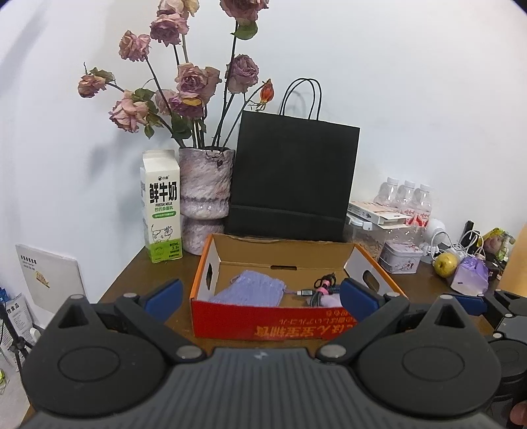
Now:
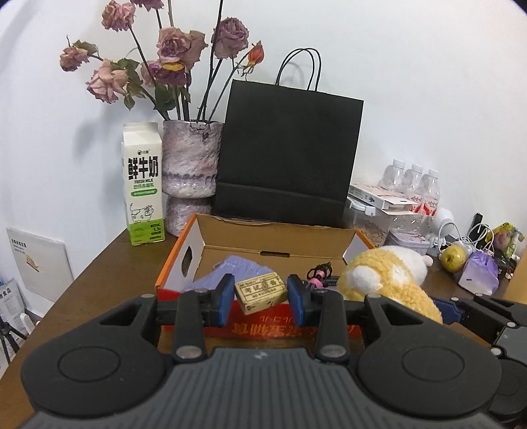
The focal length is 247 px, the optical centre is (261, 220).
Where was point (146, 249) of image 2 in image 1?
[165, 266]
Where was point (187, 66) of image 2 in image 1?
[204, 101]
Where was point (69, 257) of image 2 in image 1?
[82, 274]
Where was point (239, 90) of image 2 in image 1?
[249, 120]
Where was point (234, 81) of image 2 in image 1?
[244, 112]
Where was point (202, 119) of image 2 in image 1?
[215, 147]
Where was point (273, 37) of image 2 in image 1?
[276, 66]
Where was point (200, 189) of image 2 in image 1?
[215, 211]
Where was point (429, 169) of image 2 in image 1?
[421, 184]
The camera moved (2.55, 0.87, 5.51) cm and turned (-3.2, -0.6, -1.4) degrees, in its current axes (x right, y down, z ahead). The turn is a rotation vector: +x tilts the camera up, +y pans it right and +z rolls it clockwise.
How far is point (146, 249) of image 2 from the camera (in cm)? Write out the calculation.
Match in image 1: (165, 266)
Lens distortion: too large to triangulate
Depth ≈ 43.7 cm
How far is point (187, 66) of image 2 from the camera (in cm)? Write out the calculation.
Match in image 1: (204, 101)
Lens distortion: too large to triangulate
Depth ≈ 31.4 cm
